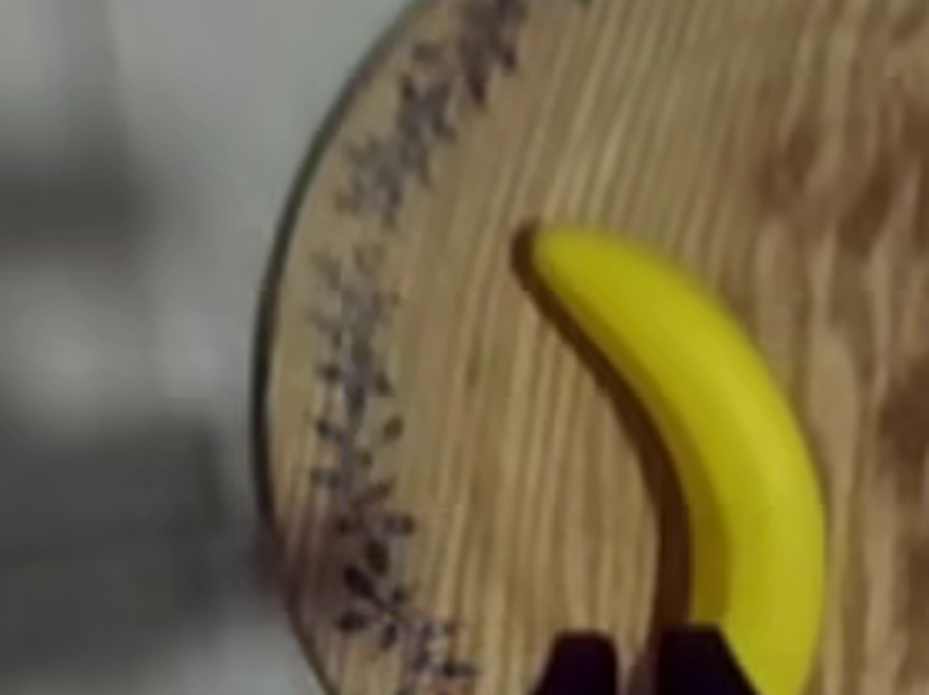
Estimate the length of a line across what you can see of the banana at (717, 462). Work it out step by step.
Actual size ~ 13.5 cm
Edge pixels: (617, 237), (811, 670)
Size in pixels = sqrt((811 - 617)**2 + (670 - 237)**2) = 474 px
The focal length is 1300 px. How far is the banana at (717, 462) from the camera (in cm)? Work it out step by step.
Distance = focal length * actual size / size in pixels = 1300 * 13.5 / 474 = 37.0 cm
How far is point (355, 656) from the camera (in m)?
0.333
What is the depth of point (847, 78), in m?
0.380
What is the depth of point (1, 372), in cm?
32.4
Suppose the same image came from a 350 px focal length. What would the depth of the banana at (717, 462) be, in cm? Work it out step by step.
Distance = focal length * actual size / size in pixels = 350 * 13.5 / 474 = 10.0 cm
